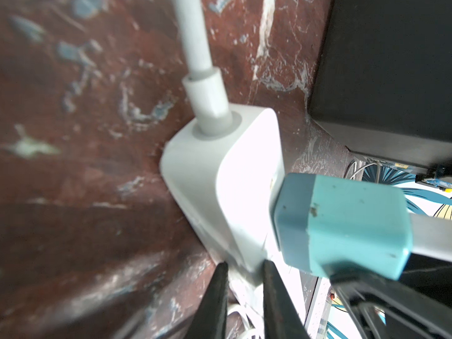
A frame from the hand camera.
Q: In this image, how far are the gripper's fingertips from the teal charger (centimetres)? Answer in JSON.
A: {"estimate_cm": 4.9}
